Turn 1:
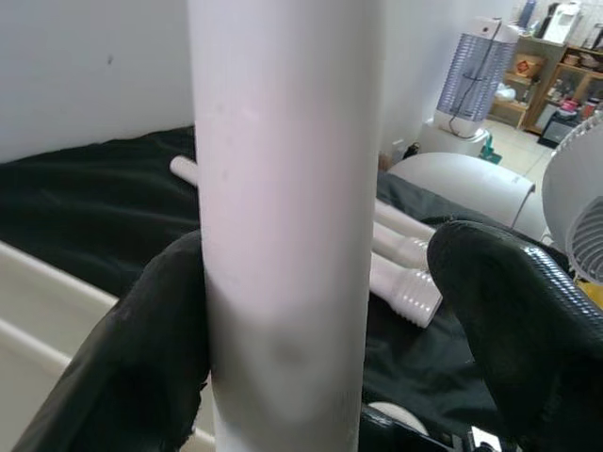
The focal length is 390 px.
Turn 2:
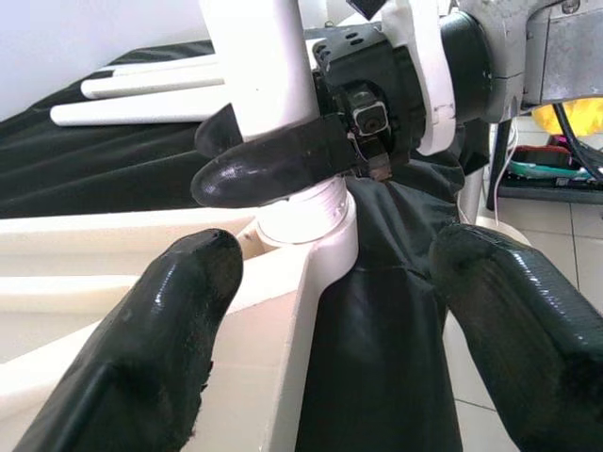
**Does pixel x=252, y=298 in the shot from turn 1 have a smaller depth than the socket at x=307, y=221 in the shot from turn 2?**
yes

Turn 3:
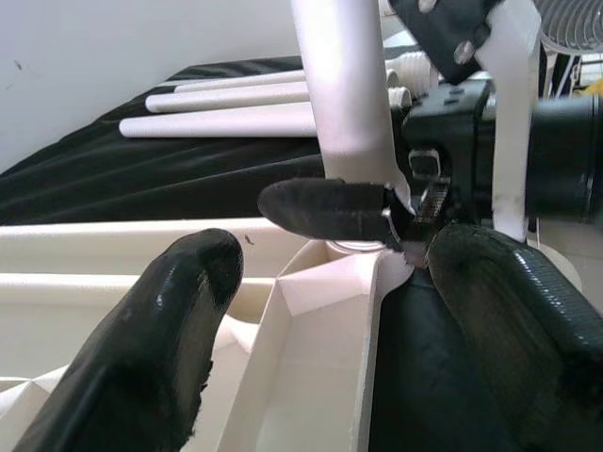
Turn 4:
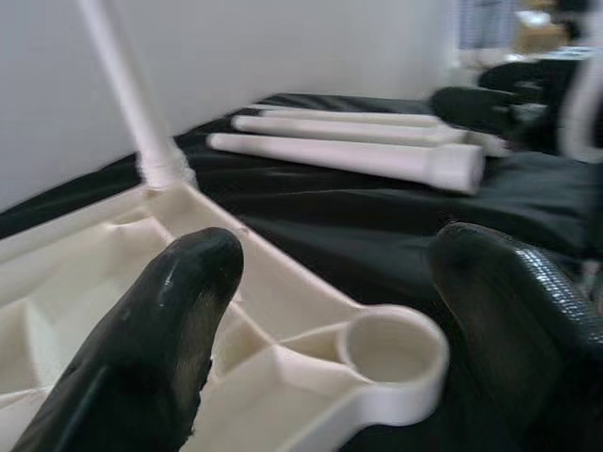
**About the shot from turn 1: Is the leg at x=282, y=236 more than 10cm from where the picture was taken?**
no

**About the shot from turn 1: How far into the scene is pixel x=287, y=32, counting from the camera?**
5.5cm

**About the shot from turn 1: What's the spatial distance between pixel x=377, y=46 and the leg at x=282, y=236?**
3.4cm

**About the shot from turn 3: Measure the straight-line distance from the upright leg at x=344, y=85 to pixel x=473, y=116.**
6.2cm

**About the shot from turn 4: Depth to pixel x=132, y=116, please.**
38.0cm

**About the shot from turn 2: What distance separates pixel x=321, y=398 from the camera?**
19.2cm

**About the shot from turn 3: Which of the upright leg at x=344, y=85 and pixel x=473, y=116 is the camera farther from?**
the upright leg at x=344, y=85

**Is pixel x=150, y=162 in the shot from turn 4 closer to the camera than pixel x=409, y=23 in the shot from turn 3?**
no

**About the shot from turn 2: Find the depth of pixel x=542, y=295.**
6.3cm

